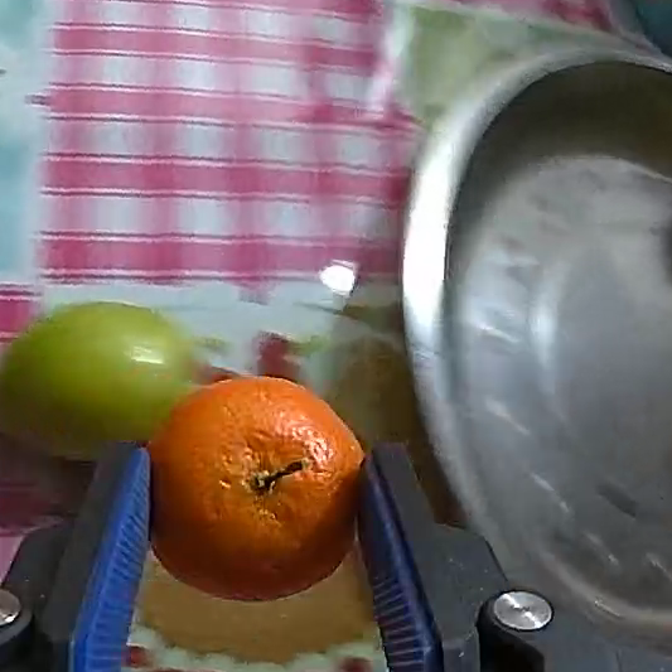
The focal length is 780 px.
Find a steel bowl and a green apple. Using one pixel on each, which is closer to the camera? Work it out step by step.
Steel bowl: at (571, 289), depth ≈ 24.8 cm
Green apple: at (95, 375), depth ≈ 16.9 cm
Depths: 16.9 < 24.8
Closer to the camera: green apple
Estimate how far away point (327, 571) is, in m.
0.118
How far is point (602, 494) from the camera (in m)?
0.219
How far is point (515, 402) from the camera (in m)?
0.225
